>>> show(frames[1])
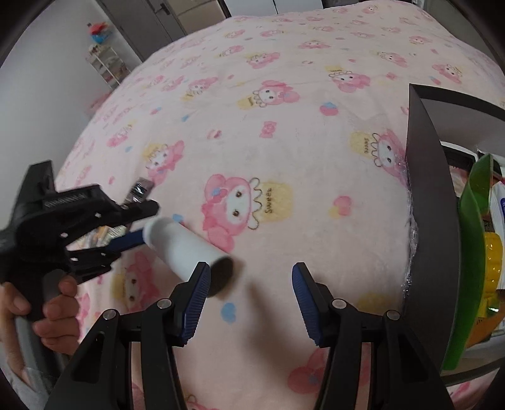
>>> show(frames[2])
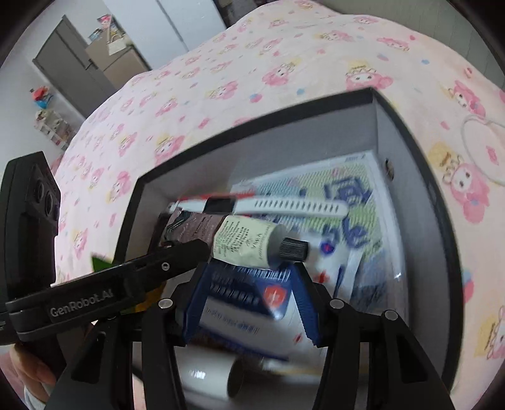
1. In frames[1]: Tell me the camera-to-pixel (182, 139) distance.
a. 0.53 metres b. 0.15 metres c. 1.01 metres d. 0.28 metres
d
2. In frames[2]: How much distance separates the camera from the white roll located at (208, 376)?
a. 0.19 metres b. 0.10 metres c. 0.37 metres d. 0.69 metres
b
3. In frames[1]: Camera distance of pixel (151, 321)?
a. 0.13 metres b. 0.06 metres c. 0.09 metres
b
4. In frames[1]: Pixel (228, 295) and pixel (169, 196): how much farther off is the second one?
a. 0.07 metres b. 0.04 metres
a
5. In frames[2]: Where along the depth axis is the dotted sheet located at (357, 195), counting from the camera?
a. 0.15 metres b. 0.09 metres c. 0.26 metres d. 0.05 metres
a
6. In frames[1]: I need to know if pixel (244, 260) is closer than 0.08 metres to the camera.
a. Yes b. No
b
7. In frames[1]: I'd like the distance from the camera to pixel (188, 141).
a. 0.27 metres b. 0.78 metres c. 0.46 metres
a
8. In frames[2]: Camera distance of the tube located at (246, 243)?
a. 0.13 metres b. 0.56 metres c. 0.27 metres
a
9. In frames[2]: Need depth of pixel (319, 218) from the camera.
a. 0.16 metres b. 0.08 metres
a
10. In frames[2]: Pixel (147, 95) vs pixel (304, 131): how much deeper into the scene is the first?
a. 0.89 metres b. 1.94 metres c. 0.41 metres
c
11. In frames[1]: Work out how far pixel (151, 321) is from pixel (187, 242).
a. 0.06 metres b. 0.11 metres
b
